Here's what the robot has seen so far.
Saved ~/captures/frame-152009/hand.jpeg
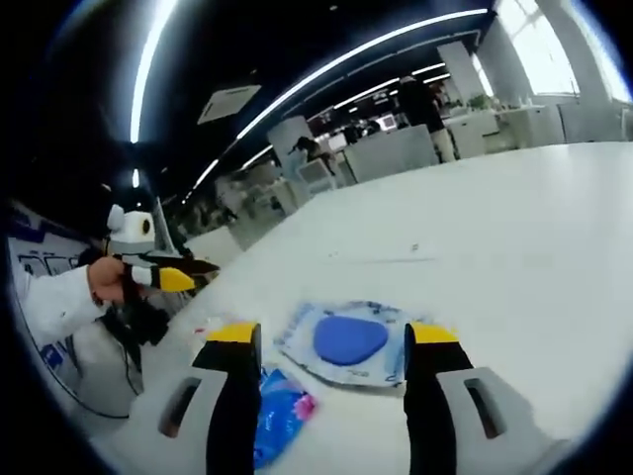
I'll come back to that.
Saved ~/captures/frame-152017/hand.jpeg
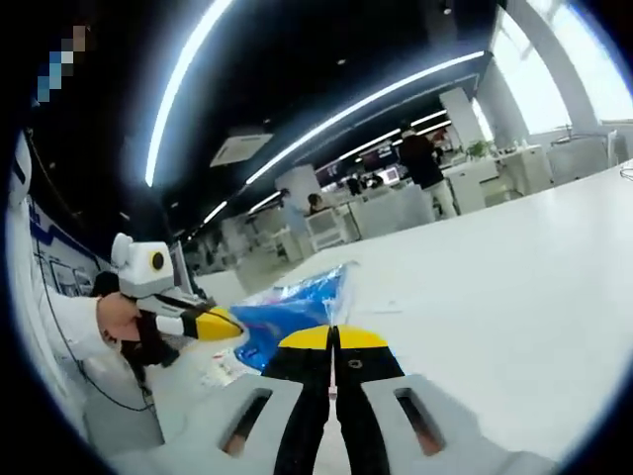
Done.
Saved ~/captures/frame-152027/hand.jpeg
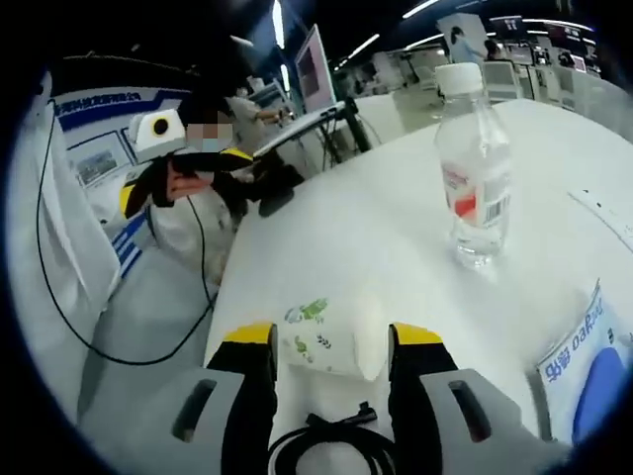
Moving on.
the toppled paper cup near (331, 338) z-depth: 0.122 meters
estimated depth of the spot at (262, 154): 0.470 meters
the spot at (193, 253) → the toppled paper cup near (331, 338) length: 0.589 meters
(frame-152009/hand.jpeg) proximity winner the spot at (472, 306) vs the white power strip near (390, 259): the spot at (472, 306)
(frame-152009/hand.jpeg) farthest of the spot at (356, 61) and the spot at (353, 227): the spot at (356, 61)
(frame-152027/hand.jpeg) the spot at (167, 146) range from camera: 0.206 meters
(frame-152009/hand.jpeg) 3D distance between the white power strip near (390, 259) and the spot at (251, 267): 0.472 meters
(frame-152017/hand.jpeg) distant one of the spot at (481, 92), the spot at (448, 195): the spot at (481, 92)
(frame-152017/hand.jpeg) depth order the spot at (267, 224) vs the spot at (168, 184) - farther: the spot at (267, 224)
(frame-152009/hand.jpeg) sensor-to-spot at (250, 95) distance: 2.821 meters
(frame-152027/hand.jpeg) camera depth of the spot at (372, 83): 3.876 meters
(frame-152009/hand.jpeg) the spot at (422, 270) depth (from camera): 0.309 meters
